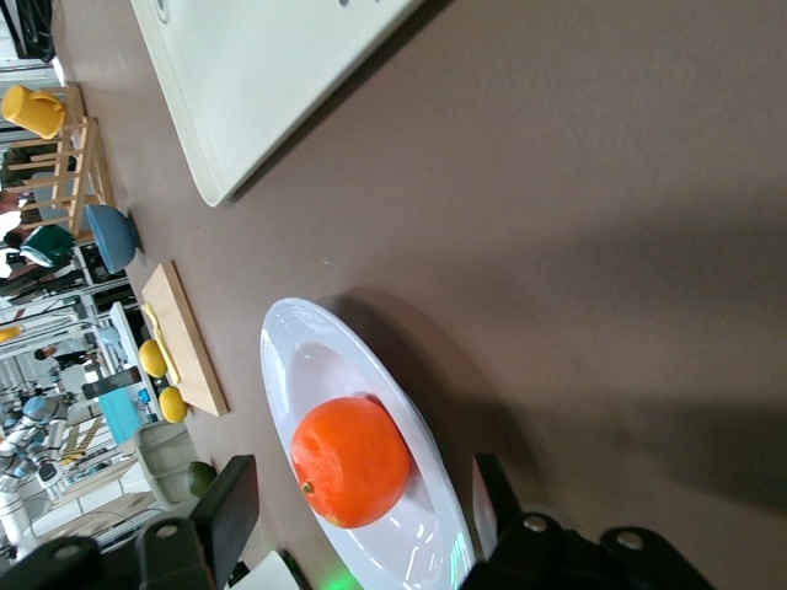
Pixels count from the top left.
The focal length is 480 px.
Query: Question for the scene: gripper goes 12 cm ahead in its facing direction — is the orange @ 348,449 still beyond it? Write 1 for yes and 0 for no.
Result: 0
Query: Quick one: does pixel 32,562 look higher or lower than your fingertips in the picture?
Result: lower
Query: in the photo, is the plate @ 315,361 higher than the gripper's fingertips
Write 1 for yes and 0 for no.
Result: 1
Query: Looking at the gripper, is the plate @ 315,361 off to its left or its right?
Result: left
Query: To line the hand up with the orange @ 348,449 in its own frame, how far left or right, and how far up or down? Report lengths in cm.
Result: 1.4 cm to the left; 3.1 cm down
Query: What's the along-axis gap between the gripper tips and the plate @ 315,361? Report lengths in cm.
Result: roughly 15.7 cm
